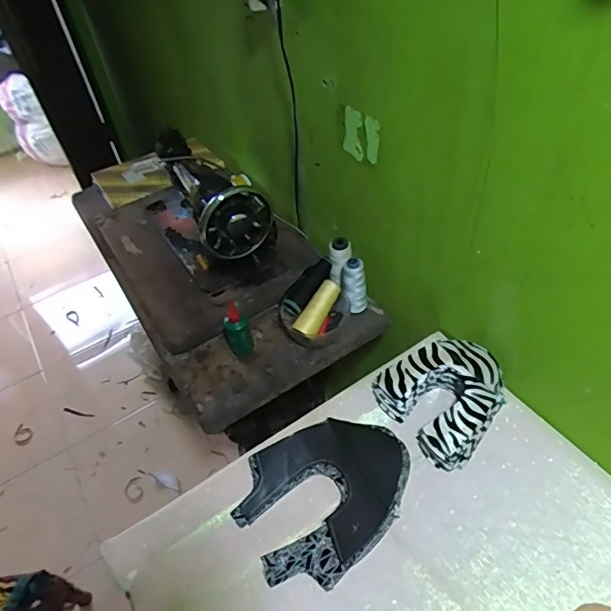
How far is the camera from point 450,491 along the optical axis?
67.3 cm

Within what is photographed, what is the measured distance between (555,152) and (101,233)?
3.141 feet

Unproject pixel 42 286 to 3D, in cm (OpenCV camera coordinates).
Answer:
(-114.2, -8.4, 212.0)

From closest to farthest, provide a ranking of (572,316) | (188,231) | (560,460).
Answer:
(572,316), (560,460), (188,231)

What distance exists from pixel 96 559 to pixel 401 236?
1222 millimetres

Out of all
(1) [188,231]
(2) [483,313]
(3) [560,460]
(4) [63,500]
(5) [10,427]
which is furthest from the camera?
(5) [10,427]

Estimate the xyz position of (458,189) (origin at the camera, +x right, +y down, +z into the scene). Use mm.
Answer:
(210, -160, 672)

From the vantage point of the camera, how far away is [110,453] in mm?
1566

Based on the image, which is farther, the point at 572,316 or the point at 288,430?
the point at 288,430

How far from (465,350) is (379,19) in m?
0.474

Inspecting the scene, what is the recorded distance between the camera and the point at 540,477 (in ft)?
2.201

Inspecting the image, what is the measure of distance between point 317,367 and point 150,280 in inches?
15.81

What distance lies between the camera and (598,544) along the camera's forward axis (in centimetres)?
60.5

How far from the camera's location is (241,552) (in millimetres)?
640

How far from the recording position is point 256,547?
2.105 feet

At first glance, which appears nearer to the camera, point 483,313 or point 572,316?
point 572,316

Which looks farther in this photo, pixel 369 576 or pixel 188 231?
pixel 188 231

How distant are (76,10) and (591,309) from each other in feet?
4.950

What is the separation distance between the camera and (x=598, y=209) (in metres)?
0.497

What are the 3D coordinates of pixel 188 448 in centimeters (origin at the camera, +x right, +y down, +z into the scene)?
(-37.5, 45.7, 155.9)

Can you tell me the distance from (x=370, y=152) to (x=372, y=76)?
0.119 meters

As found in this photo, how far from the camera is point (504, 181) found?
0.590m

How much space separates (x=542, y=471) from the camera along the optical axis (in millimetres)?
677
